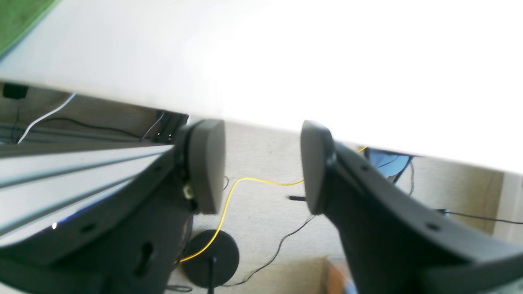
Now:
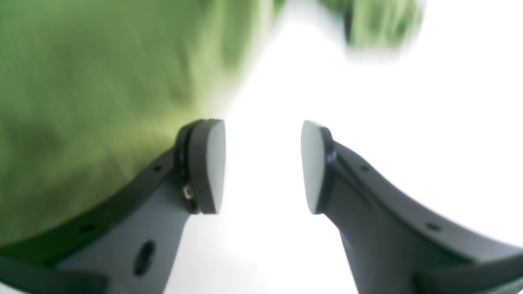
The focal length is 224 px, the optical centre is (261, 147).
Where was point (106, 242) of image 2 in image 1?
on the gripper
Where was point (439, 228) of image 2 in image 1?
on the gripper
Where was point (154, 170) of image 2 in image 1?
on the gripper
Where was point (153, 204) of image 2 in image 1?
on the gripper
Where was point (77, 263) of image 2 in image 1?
on the gripper
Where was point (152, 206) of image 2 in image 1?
on the gripper
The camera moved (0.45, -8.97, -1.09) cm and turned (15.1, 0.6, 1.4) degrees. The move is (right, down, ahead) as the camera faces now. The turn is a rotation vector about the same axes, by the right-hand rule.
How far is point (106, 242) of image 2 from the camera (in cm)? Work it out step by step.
Match in image 1: it moves with the camera, so can't triangulate
Depth by eye ≈ 5.2 cm
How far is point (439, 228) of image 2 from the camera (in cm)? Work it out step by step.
Match in image 1: it moves with the camera, so can't triangulate
Depth by eye ≈ 5.2 cm
